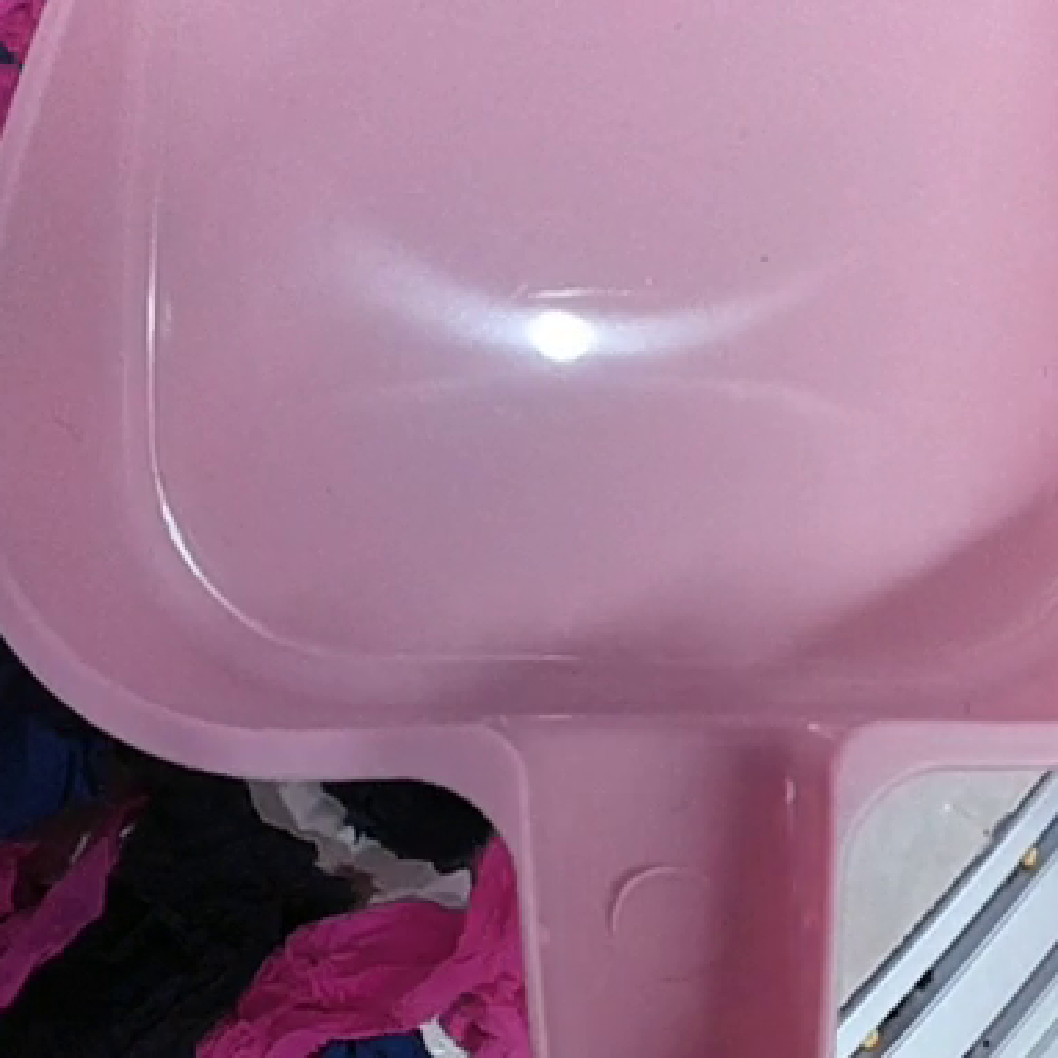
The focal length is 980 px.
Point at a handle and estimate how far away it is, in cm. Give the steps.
Pixel: (675, 846)
Edge pixels: (534, 1022), (832, 1022)
Size in the image = 832 − 534 = 298 px
Physical size ≈ 2.3 cm
Depth = focal length × physical size / size in the image = 980 × 2.3 / 298 = 7.6 cm
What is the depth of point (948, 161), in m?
0.118
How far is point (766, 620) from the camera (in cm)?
11.3
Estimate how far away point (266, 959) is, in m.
0.179
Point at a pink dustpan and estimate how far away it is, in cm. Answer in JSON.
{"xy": [664, 426], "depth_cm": 11.5}
